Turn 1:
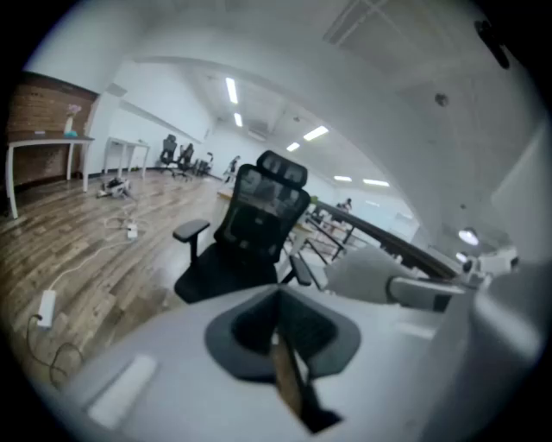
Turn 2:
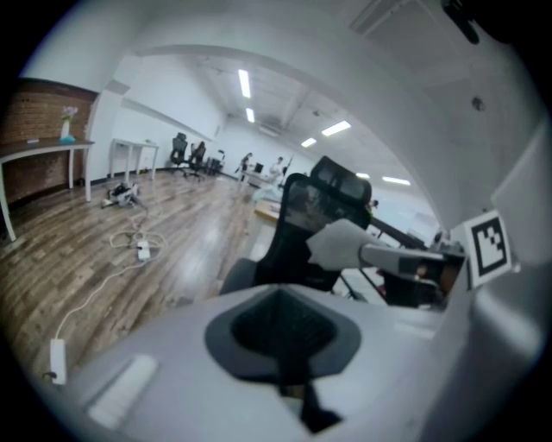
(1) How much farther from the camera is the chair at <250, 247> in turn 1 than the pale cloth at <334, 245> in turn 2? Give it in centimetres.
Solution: 66.1
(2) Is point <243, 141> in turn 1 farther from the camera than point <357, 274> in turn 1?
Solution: Yes
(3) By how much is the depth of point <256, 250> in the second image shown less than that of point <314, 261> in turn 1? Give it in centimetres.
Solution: 44.1
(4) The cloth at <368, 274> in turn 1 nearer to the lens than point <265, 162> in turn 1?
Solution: Yes
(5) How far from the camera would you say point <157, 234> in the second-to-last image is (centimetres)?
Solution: 112.4
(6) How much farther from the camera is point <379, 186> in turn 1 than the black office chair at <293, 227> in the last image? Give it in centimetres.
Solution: 416.5
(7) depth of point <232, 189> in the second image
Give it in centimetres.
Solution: 404.9
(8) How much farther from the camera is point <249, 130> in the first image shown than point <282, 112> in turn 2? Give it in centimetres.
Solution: 125.3
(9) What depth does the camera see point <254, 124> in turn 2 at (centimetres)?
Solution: 513.8
